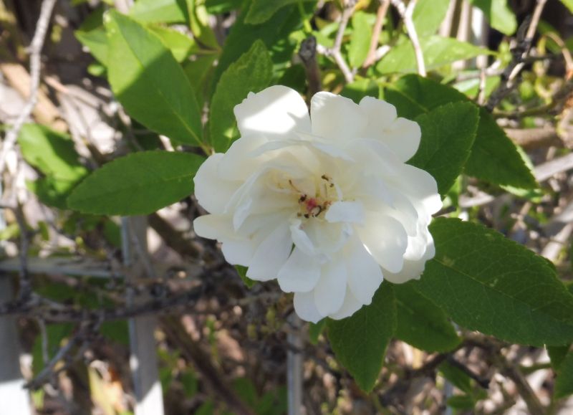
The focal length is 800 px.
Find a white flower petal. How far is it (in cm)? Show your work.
Pixel: (273, 113)
Edge pixels: (235, 115), (307, 110)
Size in pixels = sqrt((307 - 235)**2 + (115 - 110)**2) = 72 px
True size ~ 1.6 cm
Depth = focal length * true size / size in pixels = 800 * 1.6 / 72 = 17.8 cm
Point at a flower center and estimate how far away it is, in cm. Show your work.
Pixel: (316, 198)
Edge pixels: (296, 213), (334, 184)
Size in pixels = sqrt((334 - 296)**2 + (213 - 184)**2) = 48 px
True size ~ 1.2 cm
Depth = focal length * true size / size in pixels = 800 * 1.2 / 48 = 20.0 cm
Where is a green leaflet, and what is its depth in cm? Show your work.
Pixel: (488, 133)
Edge pixels: (398, 80), (536, 186)
Size in pixels = sqrt((536 - 398)**2 + (186 - 80)**2) = 174 px
True size ~ 4.9 cm
Depth = focal length * true size / size in pixels = 800 * 4.9 / 174 = 22.5 cm
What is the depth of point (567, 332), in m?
0.188
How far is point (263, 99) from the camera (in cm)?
18.0
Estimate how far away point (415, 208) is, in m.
0.179
